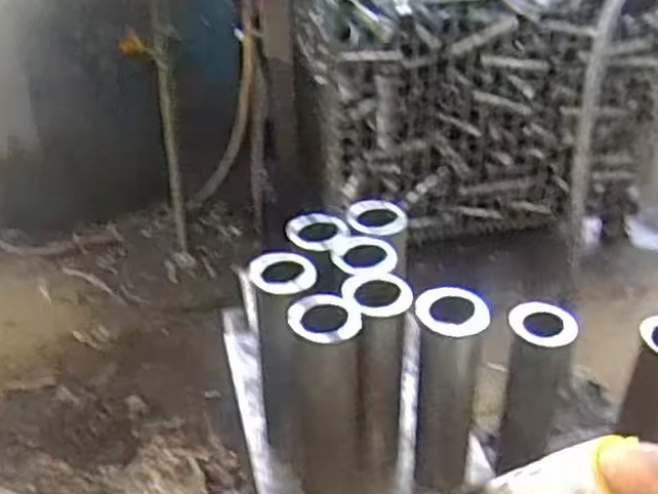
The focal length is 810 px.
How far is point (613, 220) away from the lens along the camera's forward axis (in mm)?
2386

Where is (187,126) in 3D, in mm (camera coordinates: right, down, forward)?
(-403, -341, 2302)

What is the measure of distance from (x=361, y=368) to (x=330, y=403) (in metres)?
0.032

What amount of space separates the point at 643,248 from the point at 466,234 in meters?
0.544

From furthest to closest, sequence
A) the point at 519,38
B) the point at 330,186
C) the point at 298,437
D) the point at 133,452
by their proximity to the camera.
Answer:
the point at 330,186, the point at 519,38, the point at 133,452, the point at 298,437

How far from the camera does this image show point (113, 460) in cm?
168.3

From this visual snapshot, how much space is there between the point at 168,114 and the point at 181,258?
389mm

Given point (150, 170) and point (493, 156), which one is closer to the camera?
point (493, 156)

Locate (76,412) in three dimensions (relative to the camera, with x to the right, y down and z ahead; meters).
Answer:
(-0.579, 0.379, 1.851)

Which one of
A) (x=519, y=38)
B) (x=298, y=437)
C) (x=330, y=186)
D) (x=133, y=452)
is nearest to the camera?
(x=298, y=437)

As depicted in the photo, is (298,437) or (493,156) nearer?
(298,437)

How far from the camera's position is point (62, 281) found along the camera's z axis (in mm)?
2289

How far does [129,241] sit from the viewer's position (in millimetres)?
2348

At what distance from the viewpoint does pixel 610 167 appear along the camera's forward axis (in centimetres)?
222.8

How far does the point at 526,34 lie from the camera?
192.9cm

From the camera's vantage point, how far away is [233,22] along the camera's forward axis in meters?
2.169

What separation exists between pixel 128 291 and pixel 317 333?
1.827m

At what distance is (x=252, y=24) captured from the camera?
217.3 cm

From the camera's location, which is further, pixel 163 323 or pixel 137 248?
pixel 137 248

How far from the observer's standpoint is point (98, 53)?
87.21 inches

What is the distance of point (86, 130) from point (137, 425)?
3.021 feet

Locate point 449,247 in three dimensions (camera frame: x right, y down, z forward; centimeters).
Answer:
(33.8, 0.2, 228.2)

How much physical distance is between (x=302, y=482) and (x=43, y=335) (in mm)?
1630
